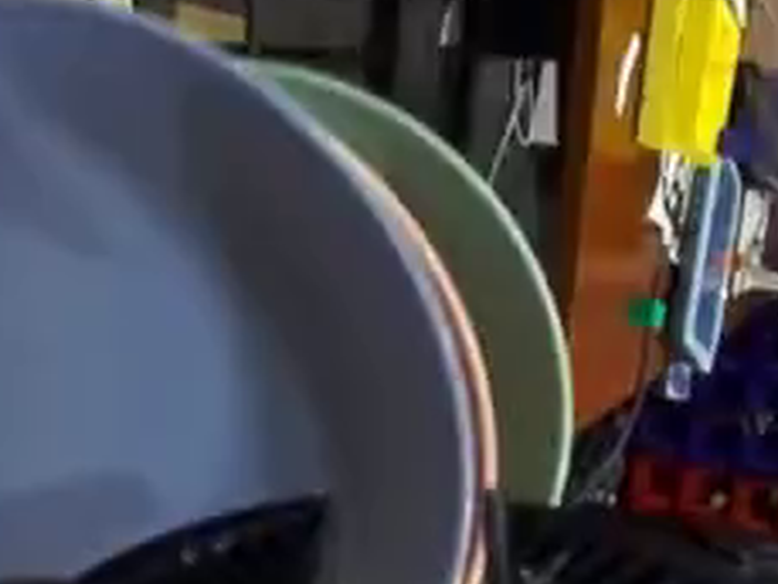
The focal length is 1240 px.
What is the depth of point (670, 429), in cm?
460.7
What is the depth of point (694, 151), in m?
1.524
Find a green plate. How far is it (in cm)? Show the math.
Pixel: (494, 266)
Edges: (348, 83), (569, 453)
Size in pixels = sqrt((569 - 348)**2 + (453 - 83)**2) = 431 px
True size ~ 10.5 cm
Depth = focal length * true size / size in pixels = 1240 * 10.5 / 431 = 30.2 cm
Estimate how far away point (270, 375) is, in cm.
25.7
